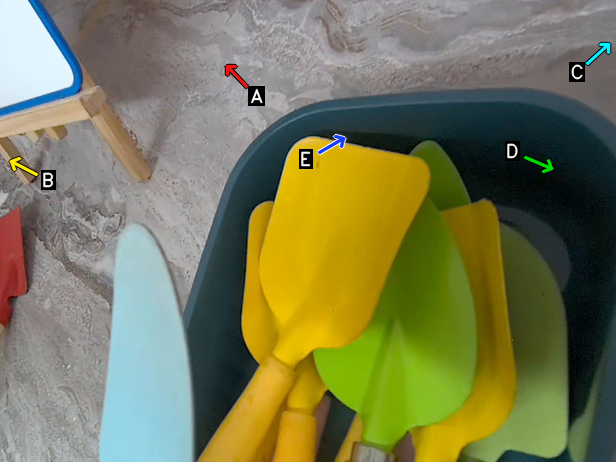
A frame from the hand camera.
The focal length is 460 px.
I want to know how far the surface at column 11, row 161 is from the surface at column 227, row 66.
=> 0.248 m
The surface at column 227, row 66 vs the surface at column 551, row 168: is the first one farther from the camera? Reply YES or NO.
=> YES
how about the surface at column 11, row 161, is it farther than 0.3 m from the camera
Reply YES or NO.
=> YES
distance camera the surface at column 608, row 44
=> 0.263 m
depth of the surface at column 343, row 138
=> 0.248 m
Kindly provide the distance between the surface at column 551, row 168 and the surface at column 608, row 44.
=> 0.080 m
